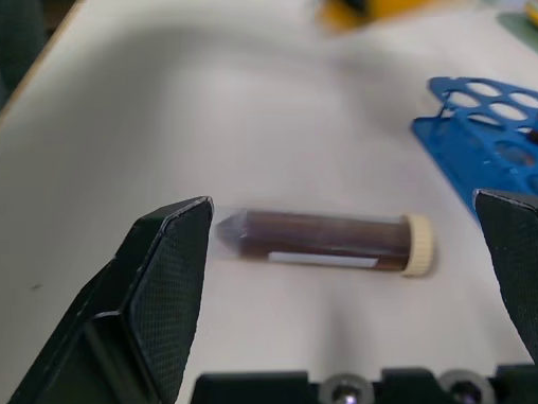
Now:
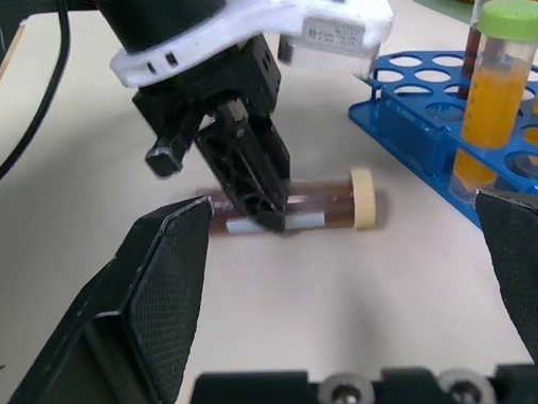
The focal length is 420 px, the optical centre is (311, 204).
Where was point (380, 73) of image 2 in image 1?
[455, 94]
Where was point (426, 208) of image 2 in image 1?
[468, 243]
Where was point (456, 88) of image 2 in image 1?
[529, 130]
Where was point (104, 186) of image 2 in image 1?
[162, 135]
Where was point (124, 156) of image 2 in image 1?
[186, 110]
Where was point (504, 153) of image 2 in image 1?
out of view
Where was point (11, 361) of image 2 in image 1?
[46, 283]
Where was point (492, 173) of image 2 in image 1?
out of view
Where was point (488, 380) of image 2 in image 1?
on the gripper
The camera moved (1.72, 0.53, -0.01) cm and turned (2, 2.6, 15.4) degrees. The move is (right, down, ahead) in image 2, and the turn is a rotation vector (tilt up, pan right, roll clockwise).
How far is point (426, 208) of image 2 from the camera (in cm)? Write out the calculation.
Match in image 1: (468, 243)
Lens distortion: small
With the camera's turn undone = (468, 243) rotated by (-2, -2.6, -15.4) degrees = (454, 217)
Disparity in x = 454 - 426 = 28 px
Pixels from centre = 454 - 311 = 143 px
Depth = (focal length × move right - pixels from centre × move ahead) / disparity = (420 × 1.72 - 143 × (-0.01)) / 28 = (722.4 - (-1.43)) / 28 = 723.83 / 28 = 25.9 cm
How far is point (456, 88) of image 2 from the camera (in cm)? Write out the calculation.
Match in image 1: (529, 130)
Lens distortion: small
With the camera's turn undone = (529, 130) rotated by (-2, -2.6, -15.4) degrees = (479, 95)
Disparity in x = 479 - 456 = 23 px
Pixels from centre = 479 - 311 = 168 px
Depth = (focal length × move right - pixels from centre × move ahead) / disparity = (420 × 1.72 - 168 × (-0.01)) / 23 = (722.4 - (-1.68)) / 23 = 724.08 / 23 = 31.5 cm
